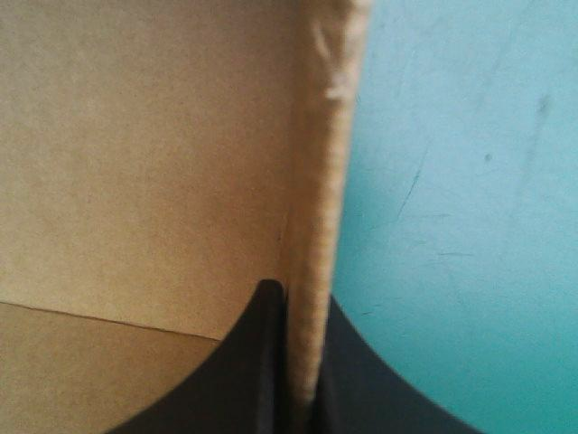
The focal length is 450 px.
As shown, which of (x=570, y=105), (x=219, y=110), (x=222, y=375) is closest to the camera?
(x=222, y=375)

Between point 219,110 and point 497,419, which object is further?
point 497,419

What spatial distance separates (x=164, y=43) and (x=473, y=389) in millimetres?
231

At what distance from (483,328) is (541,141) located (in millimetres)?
101

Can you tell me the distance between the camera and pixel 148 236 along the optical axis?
0.622 ft

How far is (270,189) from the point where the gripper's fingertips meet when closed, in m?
0.07

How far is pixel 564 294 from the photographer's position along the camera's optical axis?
9.20 inches

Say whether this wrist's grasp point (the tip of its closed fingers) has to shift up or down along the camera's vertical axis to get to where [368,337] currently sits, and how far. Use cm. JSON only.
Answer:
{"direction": "down", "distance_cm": 4.5}

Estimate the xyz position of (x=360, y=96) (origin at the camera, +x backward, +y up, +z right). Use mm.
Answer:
(-228, 51, 37)

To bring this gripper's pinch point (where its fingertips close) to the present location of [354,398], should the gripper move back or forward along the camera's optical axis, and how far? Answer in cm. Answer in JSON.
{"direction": "back", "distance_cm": 5.4}

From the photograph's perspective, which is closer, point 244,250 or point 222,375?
point 222,375

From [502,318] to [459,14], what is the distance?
0.16 metres

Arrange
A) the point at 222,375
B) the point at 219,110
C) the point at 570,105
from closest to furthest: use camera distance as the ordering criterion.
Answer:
the point at 222,375
the point at 219,110
the point at 570,105

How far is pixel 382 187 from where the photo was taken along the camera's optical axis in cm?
23.3

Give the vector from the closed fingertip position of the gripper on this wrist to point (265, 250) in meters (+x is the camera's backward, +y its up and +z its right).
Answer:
(-0.067, 0.009, -0.011)

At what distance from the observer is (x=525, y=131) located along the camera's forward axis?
22.5 cm

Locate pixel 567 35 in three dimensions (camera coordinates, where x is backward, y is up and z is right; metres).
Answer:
(-0.219, 0.078, 0.136)

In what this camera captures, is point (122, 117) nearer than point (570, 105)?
Yes

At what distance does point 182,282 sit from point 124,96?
0.08 m

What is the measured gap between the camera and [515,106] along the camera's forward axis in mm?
224

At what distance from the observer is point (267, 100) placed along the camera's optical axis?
173 millimetres

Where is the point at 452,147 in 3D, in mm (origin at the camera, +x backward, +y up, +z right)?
(-228, 25, 84)

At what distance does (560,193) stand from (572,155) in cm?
2.0

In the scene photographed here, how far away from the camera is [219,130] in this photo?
177 mm

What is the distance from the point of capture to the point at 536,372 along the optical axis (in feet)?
0.79

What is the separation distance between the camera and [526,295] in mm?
235

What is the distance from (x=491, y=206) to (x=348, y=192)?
0.07m
